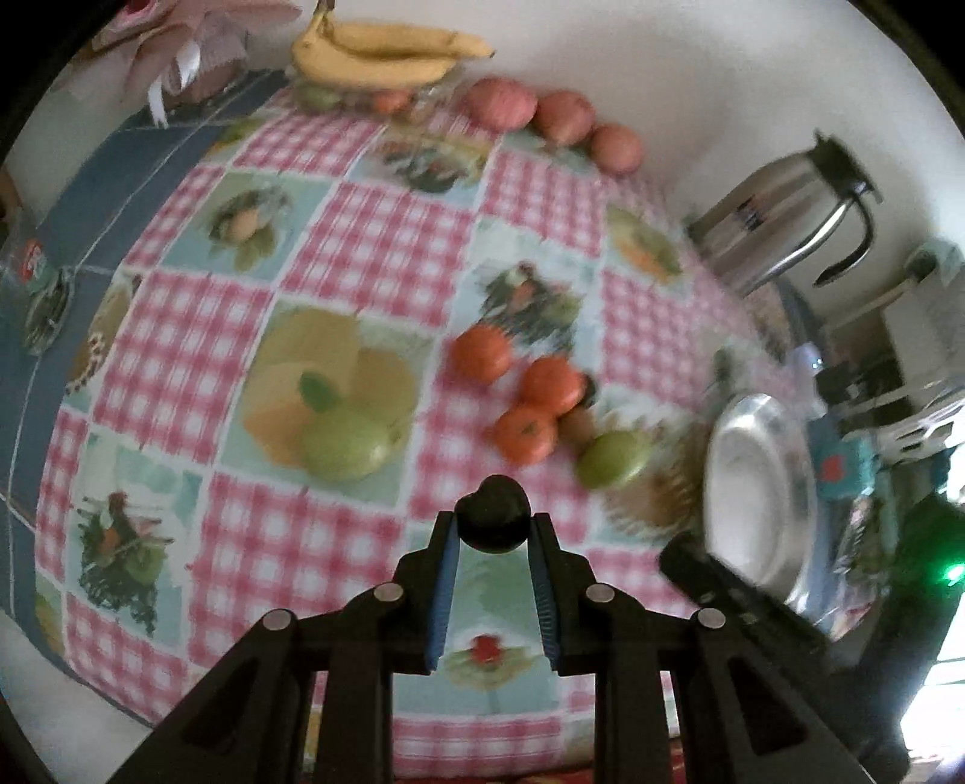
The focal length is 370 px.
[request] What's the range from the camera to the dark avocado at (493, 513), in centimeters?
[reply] 11.7
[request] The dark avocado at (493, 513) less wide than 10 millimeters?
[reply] no
